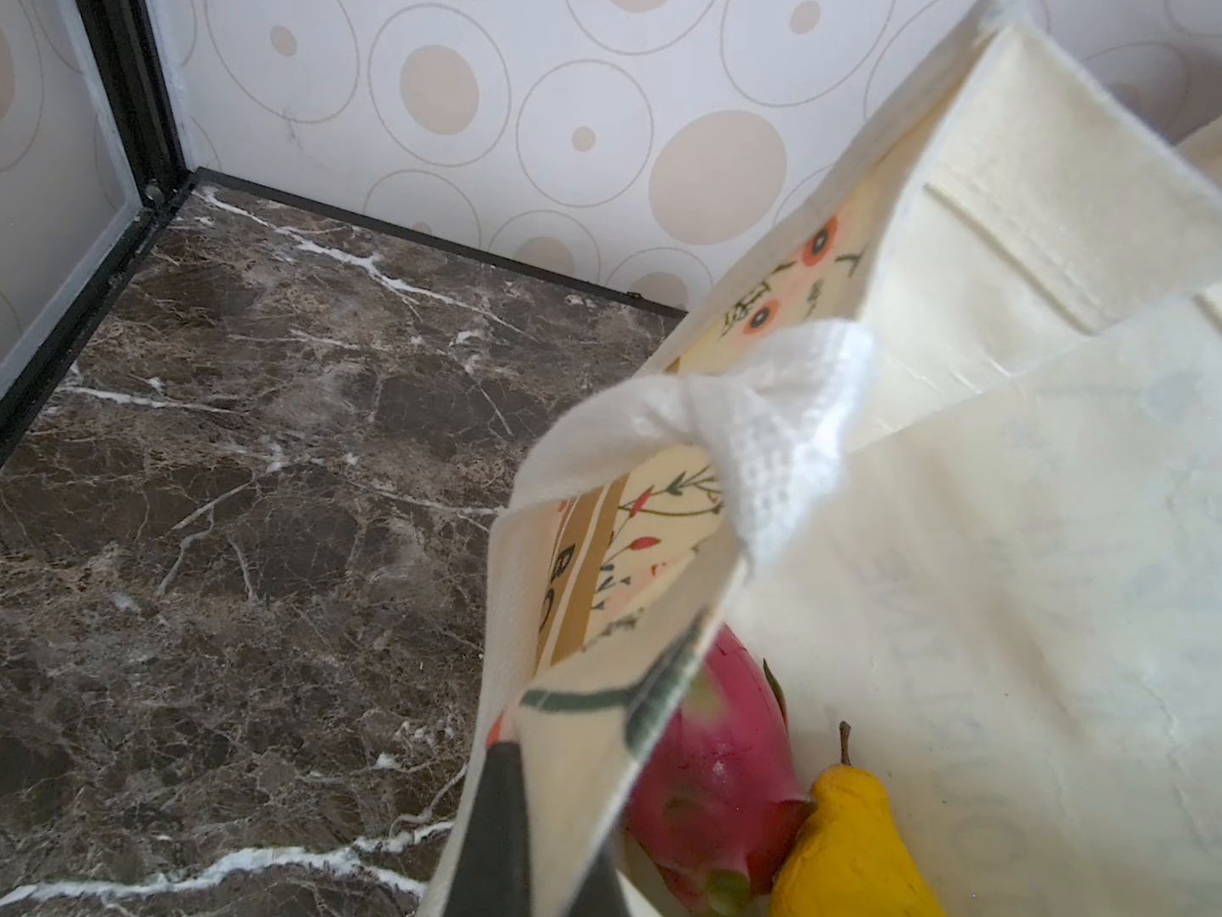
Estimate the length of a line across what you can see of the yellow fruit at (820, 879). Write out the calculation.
Real size ≈ 6.0 cm
Edge pixels: (770, 905), (902, 840)
Size in the image = √((902 − 770)² + (905 − 840)²) = 147 px
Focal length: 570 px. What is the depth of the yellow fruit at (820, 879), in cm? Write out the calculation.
Depth = focal length × real size ÷ size in the image = 570 × 6.0 ÷ 147 = 23.3 cm
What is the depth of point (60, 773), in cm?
24.9
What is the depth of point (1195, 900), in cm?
19.7
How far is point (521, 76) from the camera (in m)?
0.409
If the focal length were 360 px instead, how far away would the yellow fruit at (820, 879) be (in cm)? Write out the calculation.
Depth = focal length × real size ÷ size in the image = 360 × 6.0 ÷ 147 = 14.7 cm
